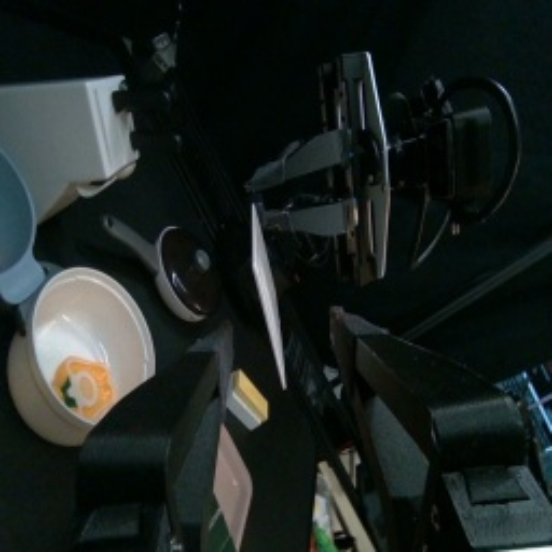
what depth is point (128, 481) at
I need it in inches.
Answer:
approx. 2.7 inches
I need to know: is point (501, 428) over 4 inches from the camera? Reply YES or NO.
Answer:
NO
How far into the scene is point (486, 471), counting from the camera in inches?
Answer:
approx. 2.8 inches
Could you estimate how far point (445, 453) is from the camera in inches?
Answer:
approx. 2.8 inches
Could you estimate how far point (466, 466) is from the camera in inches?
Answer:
approx. 2.8 inches
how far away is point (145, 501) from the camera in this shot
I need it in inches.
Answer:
approx. 2.7 inches
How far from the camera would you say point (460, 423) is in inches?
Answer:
approx. 2.8 inches
